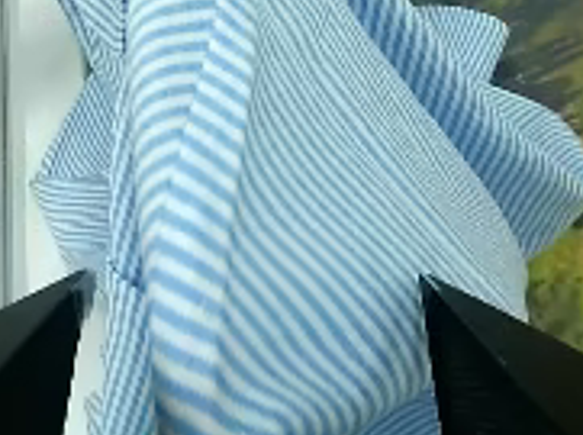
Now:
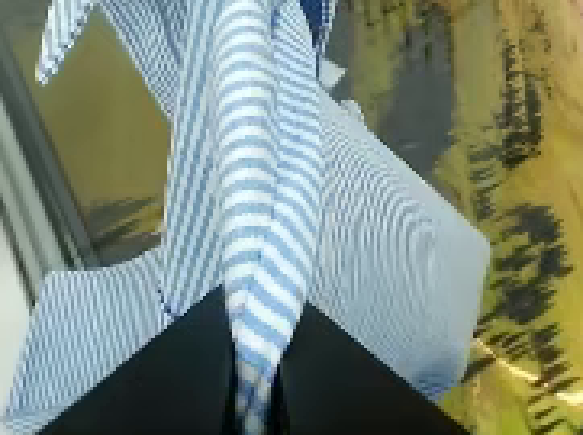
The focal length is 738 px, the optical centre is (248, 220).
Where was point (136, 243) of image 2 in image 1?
hidden
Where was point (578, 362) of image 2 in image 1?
out of view
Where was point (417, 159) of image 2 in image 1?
out of view
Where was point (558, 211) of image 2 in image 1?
out of view
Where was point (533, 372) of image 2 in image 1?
out of view
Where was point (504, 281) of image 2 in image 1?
out of view
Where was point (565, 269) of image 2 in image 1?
out of view
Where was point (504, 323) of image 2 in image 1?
out of view
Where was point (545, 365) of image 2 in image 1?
out of view
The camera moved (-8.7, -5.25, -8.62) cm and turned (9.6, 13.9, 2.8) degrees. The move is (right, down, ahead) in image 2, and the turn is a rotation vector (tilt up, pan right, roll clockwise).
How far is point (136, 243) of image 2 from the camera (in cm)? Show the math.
Match in image 1: hidden, so can't triangulate
Depth by eye ≈ 72.7 cm
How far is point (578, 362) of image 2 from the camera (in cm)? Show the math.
Match in image 1: out of view, so can't triangulate
Depth by eye ≈ 63.8 cm
